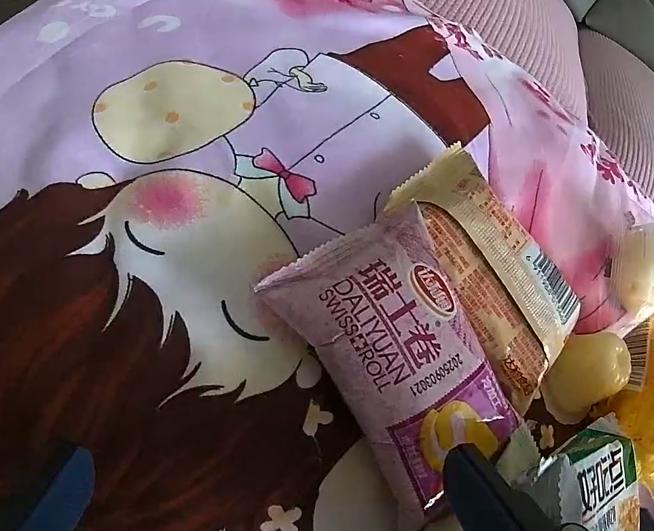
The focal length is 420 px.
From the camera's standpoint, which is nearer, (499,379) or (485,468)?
(485,468)

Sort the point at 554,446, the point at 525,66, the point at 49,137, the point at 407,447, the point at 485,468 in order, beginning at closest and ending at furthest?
1. the point at 485,468
2. the point at 407,447
3. the point at 49,137
4. the point at 554,446
5. the point at 525,66

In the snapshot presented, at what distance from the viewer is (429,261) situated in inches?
5.06

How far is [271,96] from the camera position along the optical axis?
0.568 feet

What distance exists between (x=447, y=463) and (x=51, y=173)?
168mm

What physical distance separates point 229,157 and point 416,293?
86 millimetres

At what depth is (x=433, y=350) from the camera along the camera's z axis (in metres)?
0.12

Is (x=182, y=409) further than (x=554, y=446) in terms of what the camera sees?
No

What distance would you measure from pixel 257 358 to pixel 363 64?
0.526 ft

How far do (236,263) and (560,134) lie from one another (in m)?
0.24

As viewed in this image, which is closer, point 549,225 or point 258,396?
point 258,396

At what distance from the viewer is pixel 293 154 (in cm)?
16.2

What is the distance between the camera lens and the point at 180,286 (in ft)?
0.44

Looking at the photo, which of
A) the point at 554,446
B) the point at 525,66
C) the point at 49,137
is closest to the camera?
the point at 49,137

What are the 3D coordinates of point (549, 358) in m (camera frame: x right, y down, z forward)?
(0.091, 0.033, 0.148)

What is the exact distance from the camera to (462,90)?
0.23m

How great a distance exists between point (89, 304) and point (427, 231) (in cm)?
11.4

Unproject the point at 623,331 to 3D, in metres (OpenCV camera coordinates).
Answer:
(0.184, 0.031, 0.207)

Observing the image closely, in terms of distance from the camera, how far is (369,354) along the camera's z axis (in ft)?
0.39

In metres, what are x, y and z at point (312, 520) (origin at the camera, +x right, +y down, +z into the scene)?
(-0.002, 0.083, 0.119)

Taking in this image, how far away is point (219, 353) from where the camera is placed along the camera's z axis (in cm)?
13.0

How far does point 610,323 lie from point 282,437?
0.663ft

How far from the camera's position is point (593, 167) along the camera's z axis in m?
0.26
